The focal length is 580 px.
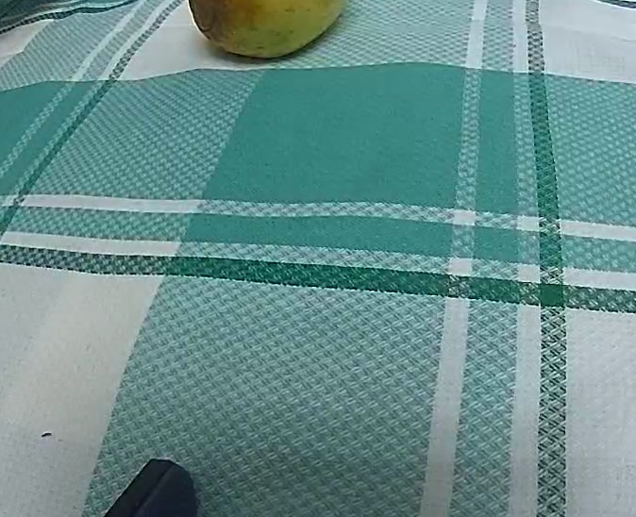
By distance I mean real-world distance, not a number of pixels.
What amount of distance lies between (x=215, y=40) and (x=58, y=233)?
9.4cm

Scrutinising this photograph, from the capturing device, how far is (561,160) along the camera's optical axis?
6.18 inches

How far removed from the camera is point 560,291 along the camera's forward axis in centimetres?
12.9

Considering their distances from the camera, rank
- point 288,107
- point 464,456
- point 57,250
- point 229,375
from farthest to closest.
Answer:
1. point 288,107
2. point 57,250
3. point 229,375
4. point 464,456

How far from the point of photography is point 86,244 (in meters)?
0.169

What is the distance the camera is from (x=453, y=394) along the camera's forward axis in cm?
11.7

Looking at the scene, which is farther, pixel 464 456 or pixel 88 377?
pixel 88 377

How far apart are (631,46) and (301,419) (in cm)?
18.7

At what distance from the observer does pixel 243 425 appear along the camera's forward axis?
0.398ft

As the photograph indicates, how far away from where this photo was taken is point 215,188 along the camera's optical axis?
0.174 meters

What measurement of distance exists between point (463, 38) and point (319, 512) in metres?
0.179

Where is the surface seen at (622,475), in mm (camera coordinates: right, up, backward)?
(59, -43, -97)

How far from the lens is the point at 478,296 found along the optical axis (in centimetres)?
13.2

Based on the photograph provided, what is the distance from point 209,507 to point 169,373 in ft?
0.115

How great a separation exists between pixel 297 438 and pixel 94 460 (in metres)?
0.049

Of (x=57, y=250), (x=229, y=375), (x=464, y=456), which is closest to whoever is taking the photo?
(x=464, y=456)

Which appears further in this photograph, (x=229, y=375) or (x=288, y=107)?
(x=288, y=107)

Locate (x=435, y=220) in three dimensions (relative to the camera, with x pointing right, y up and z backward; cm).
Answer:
(3.1, 1.0, -15.0)

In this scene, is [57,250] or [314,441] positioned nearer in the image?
[314,441]

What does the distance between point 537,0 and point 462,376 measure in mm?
188

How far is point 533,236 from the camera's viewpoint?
0.141 meters

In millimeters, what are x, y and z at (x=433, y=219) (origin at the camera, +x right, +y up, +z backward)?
(30, 10, -150)

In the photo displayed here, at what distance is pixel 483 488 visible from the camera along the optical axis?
0.337 feet
